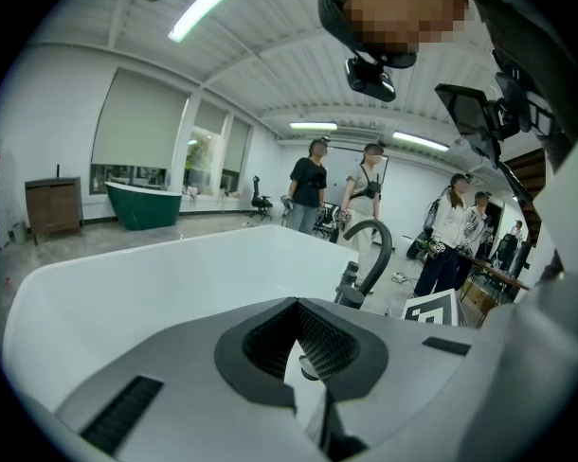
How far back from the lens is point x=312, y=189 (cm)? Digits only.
154.7
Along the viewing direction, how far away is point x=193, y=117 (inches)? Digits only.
80.6
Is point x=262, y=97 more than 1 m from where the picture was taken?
yep
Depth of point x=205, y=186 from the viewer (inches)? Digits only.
119.4
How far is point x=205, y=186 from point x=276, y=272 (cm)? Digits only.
298.3
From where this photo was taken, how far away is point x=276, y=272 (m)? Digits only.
1.161
